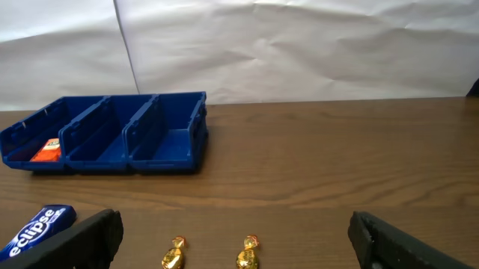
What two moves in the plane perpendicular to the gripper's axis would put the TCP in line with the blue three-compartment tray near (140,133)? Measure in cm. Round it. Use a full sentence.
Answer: Move the gripper 16 cm to the left and 11 cm down.
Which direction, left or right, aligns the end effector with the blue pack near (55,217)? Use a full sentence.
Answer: To center on the blue pack near (55,217), the arm must translate left.
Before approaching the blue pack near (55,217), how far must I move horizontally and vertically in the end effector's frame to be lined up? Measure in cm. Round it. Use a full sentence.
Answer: It's 22 cm to the left and 15 cm down in the gripper's frame.
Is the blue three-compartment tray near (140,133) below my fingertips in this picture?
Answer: No.
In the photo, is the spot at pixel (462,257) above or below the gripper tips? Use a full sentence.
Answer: In the photo, the spot at pixel (462,257) is below the gripper tips.
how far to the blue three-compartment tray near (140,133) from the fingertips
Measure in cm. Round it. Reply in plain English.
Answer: Straight-line range from the fingertips to the blue three-compartment tray near (140,133): 33 cm.
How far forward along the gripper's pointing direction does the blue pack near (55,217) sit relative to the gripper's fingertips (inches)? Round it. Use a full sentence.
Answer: The blue pack near (55,217) lies ahead of the gripper tips, along the gripper axis, by 5 in.
